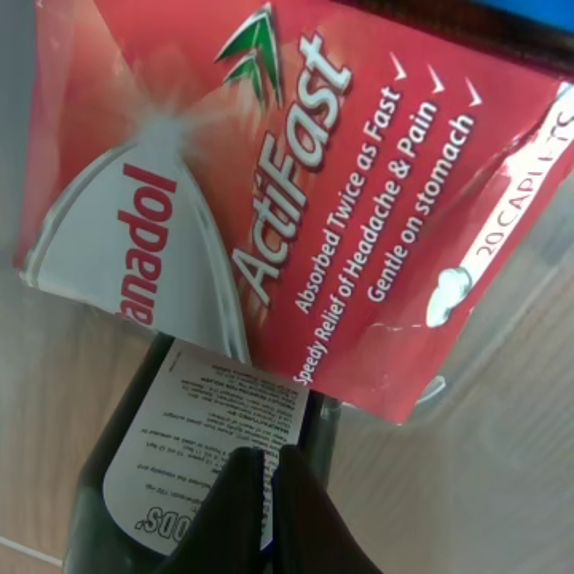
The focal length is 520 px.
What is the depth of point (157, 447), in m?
0.103
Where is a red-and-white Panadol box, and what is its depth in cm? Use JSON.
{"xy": [300, 161], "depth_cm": 7.3}
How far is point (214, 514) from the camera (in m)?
0.067
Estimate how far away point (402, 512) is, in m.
0.189
